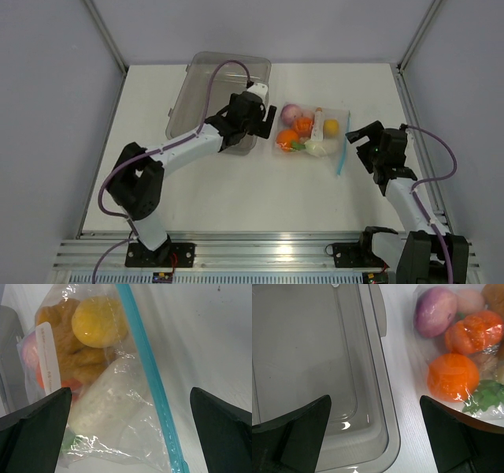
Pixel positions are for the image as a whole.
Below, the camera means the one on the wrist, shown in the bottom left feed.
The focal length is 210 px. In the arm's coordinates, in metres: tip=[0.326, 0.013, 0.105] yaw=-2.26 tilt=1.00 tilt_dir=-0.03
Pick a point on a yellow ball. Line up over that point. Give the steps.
Yellow ball: pixel (99, 322)
Going straight down, the gripper lands at: (193, 372)
Offset right in the image ~ -0.082 m
Offset up in the image ~ 0.053 m
Image right, in the arm's axes = (cos(yaw), sin(yaw)) = (cos(-2.26), sin(-2.26)) = (-0.636, -0.772)
Image up, in the arm's axes = (-sin(yaw), cos(yaw)) = (0.772, -0.636)
Move = offset right * image right + offset up * image up = -0.082 * (-0.636, -0.772) + 0.053 * (0.772, -0.636) = (0.093, 0.030) m
Goal = tip + move = (0.326, 0.013) + (0.093, 0.030) = (0.419, 0.043) m
Length of the move = sqrt(0.093**2 + 0.030**2) = 0.098 m
Lined up already (within 0.02 m)? 0.098 >= 0.02, so no
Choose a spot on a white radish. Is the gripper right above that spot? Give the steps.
White radish: pixel (111, 404)
Going straight down, the gripper lands at: (193, 372)
Offset right in the image ~ -0.059 m
Offset up in the image ~ -0.032 m
Image right, in the arm's axes = (cos(yaw), sin(yaw)) = (cos(-2.26), sin(-2.26)) = (-0.636, -0.772)
Image up, in the arm's axes = (-sin(yaw), cos(yaw)) = (0.772, -0.636)
Move = offset right * image right + offset up * image up = -0.059 * (-0.636, -0.772) + (-0.032) * (0.772, -0.636) = (0.013, 0.066) m
Goal = tip + move = (0.326, 0.013) + (0.013, 0.066) = (0.339, 0.079) m
Length of the move = sqrt(0.013**2 + 0.066**2) = 0.067 m
Lined up (within 0.02 m)? 0.067 >= 0.02, so no
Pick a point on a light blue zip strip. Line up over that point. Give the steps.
Light blue zip strip: pixel (138, 348)
Going straight down, the gripper lands at: (193, 372)
Offset right in the image ~ -0.039 m
Offset up in the image ~ 0.025 m
Image right, in the arm's axes = (cos(yaw), sin(yaw)) = (cos(-2.26), sin(-2.26)) = (-0.636, -0.772)
Image up, in the arm's axes = (-sin(yaw), cos(yaw)) = (0.772, -0.636)
Move = offset right * image right + offset up * image up = -0.039 * (-0.636, -0.772) + 0.025 * (0.772, -0.636) = (0.044, 0.014) m
Goal = tip + move = (0.326, 0.013) + (0.044, 0.014) = (0.370, 0.027) m
Length of the move = sqrt(0.044**2 + 0.014**2) = 0.046 m
Lined up already (within 0.02 m)? 0.046 >= 0.02, so no
